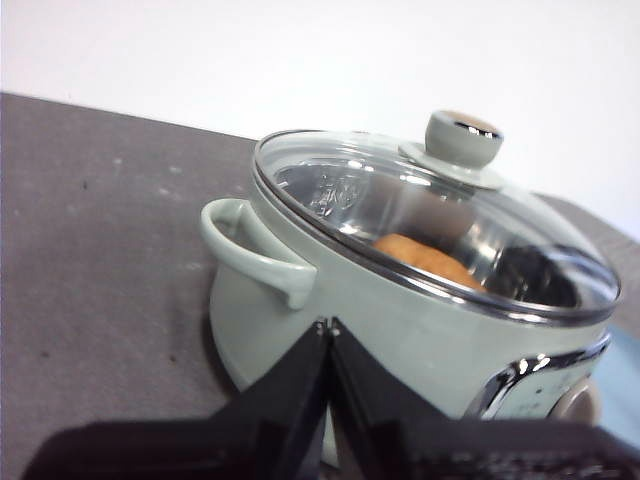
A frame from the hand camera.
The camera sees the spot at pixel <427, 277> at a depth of 20.3 cm.
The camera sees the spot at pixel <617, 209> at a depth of 125.7 cm.
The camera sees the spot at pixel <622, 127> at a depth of 109.7 cm.
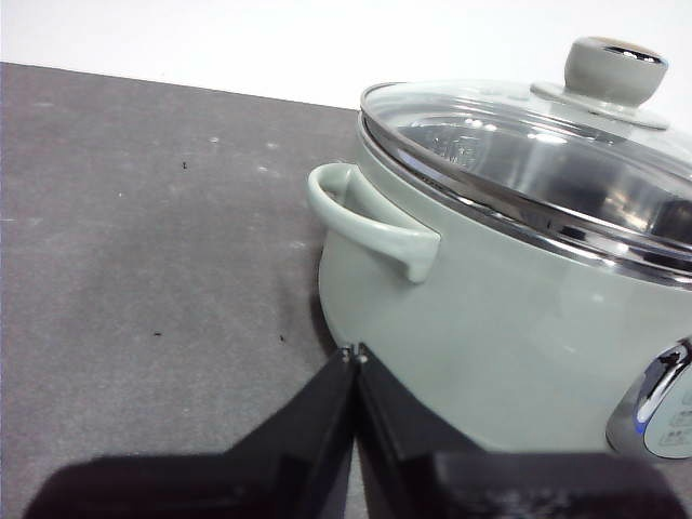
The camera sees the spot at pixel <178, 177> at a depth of 46.5 cm.
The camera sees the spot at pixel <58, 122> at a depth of 51.4 cm.
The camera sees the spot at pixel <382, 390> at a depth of 10.1 cm.
